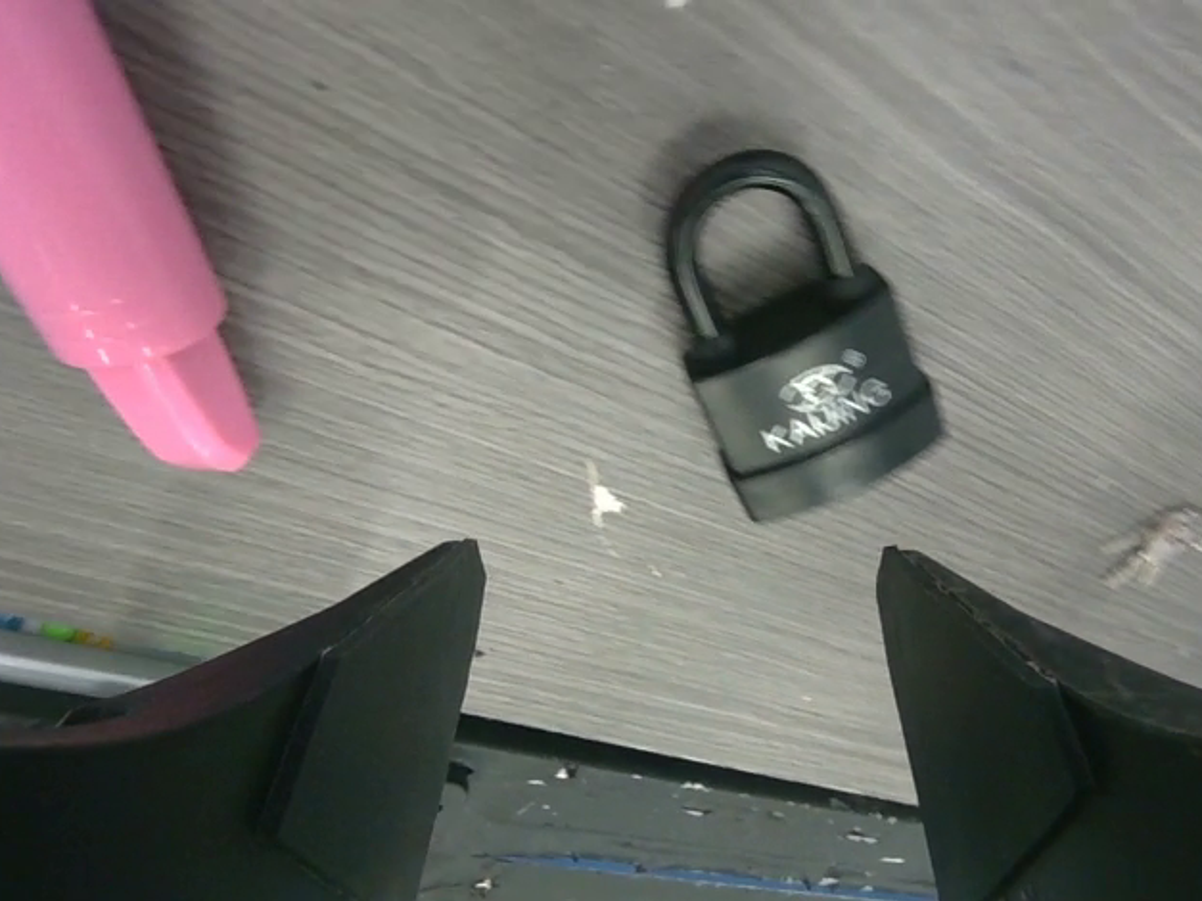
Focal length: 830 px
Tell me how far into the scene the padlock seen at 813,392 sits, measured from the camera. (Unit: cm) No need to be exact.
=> around 20 cm
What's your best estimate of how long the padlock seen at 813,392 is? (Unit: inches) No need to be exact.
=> around 3 in
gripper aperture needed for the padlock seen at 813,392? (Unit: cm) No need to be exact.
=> around 5 cm
